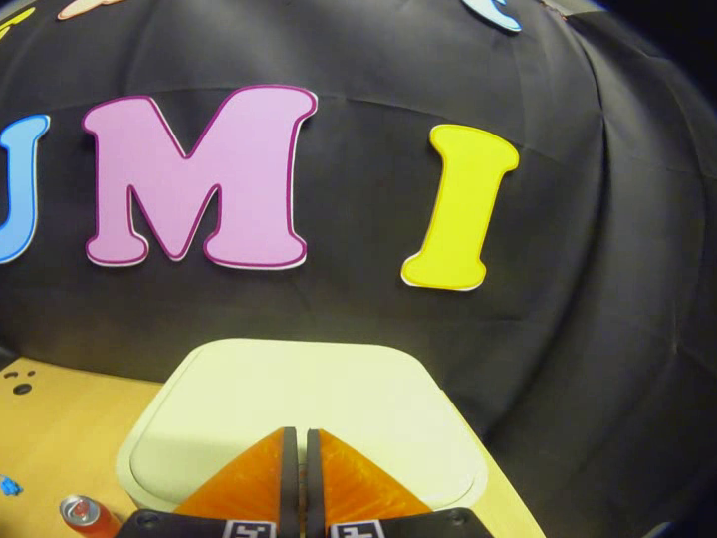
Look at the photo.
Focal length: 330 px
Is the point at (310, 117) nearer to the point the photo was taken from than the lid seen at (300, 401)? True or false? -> False
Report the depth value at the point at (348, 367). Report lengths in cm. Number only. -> 25.1
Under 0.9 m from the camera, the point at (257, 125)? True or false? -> True
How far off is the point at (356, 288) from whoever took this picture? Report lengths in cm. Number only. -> 48.7
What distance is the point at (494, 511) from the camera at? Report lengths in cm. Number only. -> 31.4
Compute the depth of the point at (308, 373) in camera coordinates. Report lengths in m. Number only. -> 0.234
